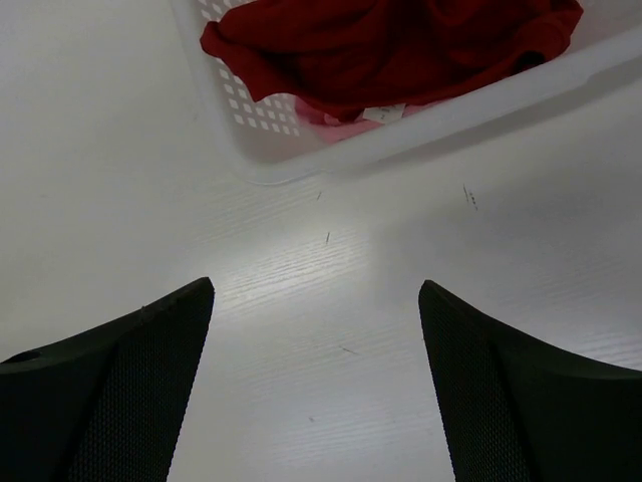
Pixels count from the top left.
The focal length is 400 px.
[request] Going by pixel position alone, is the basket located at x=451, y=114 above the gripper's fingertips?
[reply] Yes.
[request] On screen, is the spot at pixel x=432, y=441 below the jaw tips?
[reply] Yes.
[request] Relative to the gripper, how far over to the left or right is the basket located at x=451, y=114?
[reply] Best guess: 0.070 meters to the right.
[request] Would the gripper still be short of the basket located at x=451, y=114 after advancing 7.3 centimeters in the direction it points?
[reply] yes
